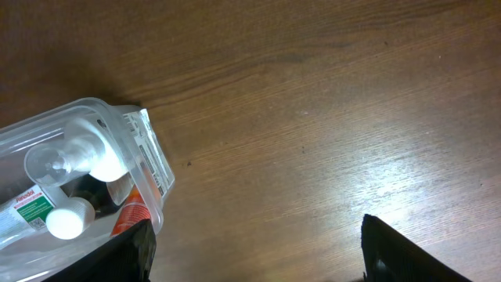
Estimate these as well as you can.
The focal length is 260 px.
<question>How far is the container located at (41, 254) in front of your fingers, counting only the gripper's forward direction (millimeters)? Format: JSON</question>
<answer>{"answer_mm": 170}</answer>
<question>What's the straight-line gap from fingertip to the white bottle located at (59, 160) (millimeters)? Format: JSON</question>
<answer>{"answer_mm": 147}</answer>
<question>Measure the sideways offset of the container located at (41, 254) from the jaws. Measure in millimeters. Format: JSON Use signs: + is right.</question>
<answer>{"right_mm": -280}</answer>
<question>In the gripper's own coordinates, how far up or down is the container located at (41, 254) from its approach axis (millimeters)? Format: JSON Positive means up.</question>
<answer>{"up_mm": -209}</answer>
